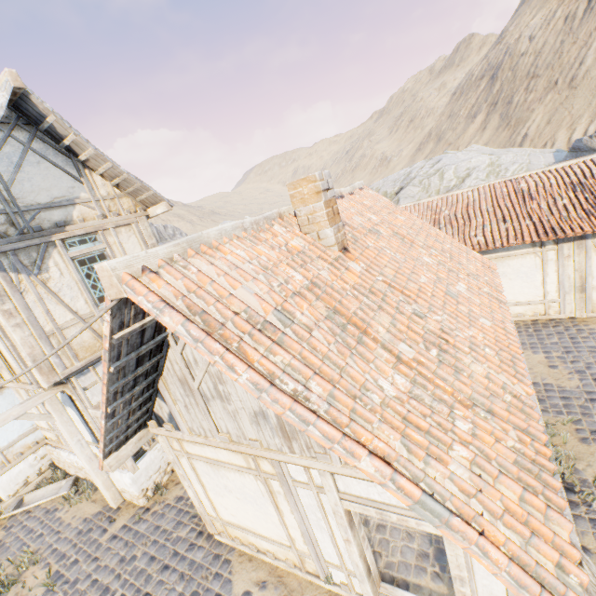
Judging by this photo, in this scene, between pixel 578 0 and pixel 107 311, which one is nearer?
pixel 107 311

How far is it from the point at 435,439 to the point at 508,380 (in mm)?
1948

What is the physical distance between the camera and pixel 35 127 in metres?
6.80

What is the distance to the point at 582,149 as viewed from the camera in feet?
58.9

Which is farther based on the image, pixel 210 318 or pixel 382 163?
pixel 382 163

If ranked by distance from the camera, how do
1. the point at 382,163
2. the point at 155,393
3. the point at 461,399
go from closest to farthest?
the point at 461,399
the point at 155,393
the point at 382,163

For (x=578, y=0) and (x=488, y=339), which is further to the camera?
(x=578, y=0)

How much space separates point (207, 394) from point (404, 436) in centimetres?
274

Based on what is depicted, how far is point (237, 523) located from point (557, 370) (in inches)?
341

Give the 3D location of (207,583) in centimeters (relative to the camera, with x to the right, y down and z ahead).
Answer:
(-172, 540, 563)

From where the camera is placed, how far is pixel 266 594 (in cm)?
519

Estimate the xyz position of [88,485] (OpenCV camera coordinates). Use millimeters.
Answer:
(-6370, 5692, 9039)

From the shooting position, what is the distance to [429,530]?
339 centimetres

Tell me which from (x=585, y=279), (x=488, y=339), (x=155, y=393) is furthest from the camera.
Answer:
(x=585, y=279)

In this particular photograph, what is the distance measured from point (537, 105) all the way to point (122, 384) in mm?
52553

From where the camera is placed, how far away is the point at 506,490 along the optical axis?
2.50 metres

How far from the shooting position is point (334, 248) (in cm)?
456

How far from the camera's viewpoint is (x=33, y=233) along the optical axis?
656 centimetres

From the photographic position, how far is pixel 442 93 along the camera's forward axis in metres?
78.4

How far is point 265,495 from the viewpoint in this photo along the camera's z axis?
4.80 meters

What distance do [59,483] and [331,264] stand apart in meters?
11.4

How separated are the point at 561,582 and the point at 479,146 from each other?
31.7m

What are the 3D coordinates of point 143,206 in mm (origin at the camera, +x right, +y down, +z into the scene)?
(-4574, -2722, 8844)
